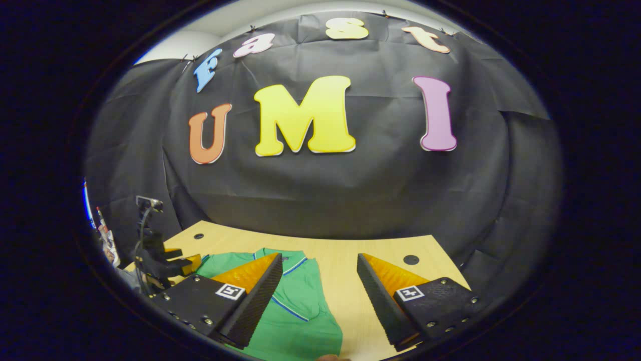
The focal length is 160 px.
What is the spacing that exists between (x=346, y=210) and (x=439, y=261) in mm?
398

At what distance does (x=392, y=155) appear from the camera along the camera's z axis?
47.9 cm

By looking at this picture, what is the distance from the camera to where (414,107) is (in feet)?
1.396

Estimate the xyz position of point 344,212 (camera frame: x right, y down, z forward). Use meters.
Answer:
(0.080, 0.111, 0.557)

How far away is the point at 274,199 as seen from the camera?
0.583m

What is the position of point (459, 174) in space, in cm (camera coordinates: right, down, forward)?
(52.0, -4.2, 43.9)

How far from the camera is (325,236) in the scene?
23.72 inches

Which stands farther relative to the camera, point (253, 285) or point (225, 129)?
point (225, 129)

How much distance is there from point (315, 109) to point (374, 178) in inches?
13.16

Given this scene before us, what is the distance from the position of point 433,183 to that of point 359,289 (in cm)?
45.9

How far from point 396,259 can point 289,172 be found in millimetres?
492

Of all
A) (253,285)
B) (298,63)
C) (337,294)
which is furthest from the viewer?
(298,63)

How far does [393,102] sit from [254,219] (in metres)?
0.741

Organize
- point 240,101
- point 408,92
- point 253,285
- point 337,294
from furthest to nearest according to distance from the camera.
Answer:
point 240,101, point 408,92, point 337,294, point 253,285

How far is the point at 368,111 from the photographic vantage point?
1.542 feet

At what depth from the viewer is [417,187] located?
1.617 feet

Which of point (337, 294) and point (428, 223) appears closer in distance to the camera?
point (337, 294)

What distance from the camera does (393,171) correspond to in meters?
0.491

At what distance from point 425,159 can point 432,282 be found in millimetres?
512

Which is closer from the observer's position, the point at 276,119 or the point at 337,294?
the point at 337,294

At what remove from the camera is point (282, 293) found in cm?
31.8

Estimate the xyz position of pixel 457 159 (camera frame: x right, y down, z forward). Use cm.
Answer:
(50.1, -10.3, 42.8)

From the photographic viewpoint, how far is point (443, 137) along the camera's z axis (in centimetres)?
41.4
